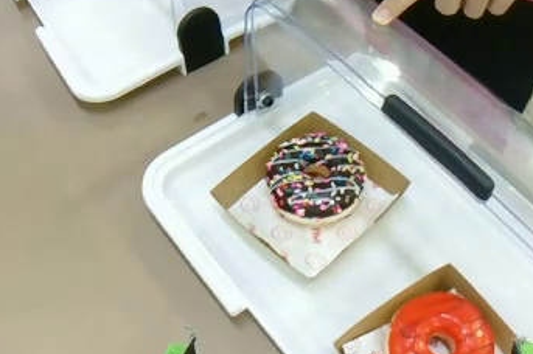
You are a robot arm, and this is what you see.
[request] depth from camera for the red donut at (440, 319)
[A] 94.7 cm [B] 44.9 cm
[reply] B
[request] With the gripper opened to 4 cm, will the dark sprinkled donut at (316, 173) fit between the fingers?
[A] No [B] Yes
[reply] A
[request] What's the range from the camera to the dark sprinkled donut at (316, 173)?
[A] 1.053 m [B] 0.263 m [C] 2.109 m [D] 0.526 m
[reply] D
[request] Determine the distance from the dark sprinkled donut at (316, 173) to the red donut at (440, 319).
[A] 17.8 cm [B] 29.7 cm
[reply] A
